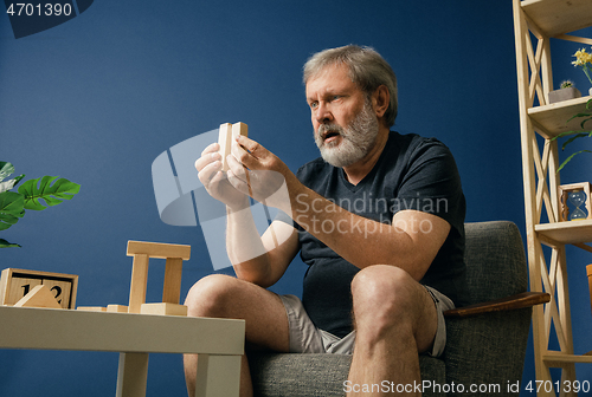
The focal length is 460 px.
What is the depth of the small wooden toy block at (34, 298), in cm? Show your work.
Opposite edges: (14, 305), (61, 307)
Real size ≈ 6.4 cm
Apparent size = √((61 − 14)² + (307 − 305)²) = 47 px
Depth = focal length × real size ÷ apparent size = 460 × 6.4 ÷ 47 = 62.6 cm
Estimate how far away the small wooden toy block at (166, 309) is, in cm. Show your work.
Opposite edges: (140, 308), (187, 309)
Real size ≈ 6.7 cm
Apparent size = √((187 − 140)² + (309 − 308)²) = 47 px
Depth = focal length × real size ÷ apparent size = 460 × 6.7 ÷ 47 = 65.6 cm
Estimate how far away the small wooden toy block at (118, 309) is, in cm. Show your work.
Opposite edges: (106, 308), (128, 308)
Real size ≈ 3.1 cm
Apparent size = 128 − 106 = 22 px
Depth = focal length × real size ÷ apparent size = 460 × 3.1 ÷ 22 = 64.8 cm
